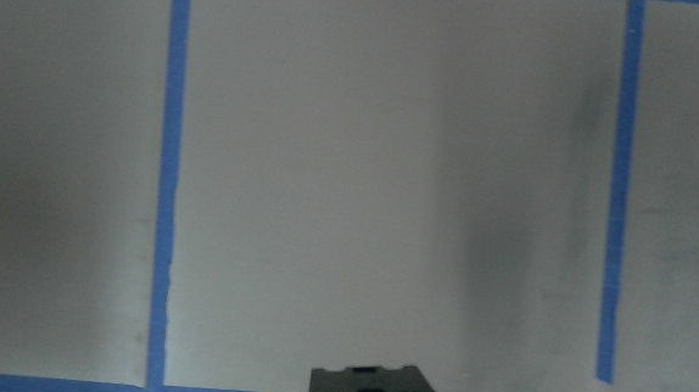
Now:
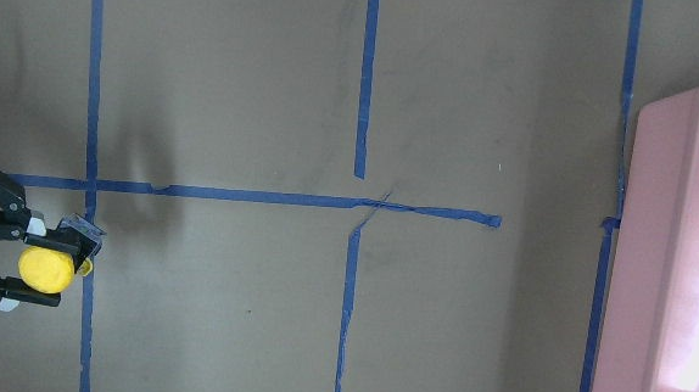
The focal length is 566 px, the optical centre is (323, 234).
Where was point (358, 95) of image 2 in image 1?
[606, 248]
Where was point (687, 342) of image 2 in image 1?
out of view
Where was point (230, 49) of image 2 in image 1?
[398, 173]
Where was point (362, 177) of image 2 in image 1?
[608, 379]
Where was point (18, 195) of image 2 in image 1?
moved
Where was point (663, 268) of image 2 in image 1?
out of view
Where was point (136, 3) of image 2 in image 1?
[245, 98]
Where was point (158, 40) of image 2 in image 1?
[280, 159]
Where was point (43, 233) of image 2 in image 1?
moved
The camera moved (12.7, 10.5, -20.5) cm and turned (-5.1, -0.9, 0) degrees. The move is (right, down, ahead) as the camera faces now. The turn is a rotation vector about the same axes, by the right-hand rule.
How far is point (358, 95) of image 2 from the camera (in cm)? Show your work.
In image 1: (606, 248)
Lens distortion: small
With the camera's turn undone = (606, 248) rotated by (5.1, 0.9, 0) degrees = (618, 197)
Disparity in x = 618 − 358 = 260 px
Pixels from centre = 618 − 323 = 295 px
Depth = (focal length × move right − pixels from centre × move ahead) ÷ disparity = (566 × 12.7 − 295 × (-20.5)) ÷ 260 = (7188.2 − (-6047.5)) ÷ 260 = 13235.7 ÷ 260 = 50.9 cm
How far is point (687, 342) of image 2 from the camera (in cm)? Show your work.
In image 1: out of view, so can't triangulate
Depth ≈ 54.4 cm
